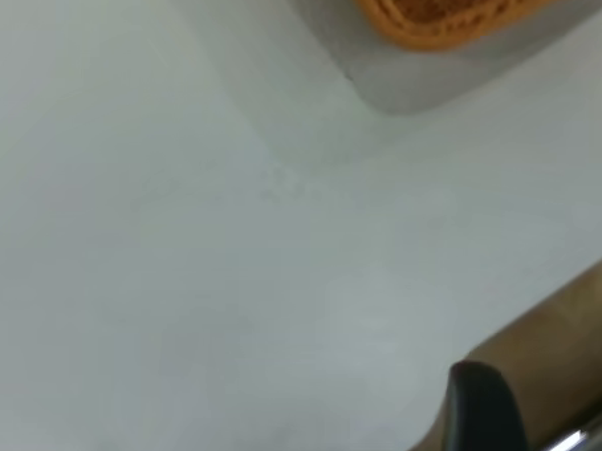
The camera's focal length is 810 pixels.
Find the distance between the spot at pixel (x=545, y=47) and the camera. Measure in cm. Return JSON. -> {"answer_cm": 50.3}
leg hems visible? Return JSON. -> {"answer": false}
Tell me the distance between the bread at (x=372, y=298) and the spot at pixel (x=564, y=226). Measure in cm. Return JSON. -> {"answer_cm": null}
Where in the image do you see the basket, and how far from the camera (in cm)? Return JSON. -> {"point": [509, 8], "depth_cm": 40.9}
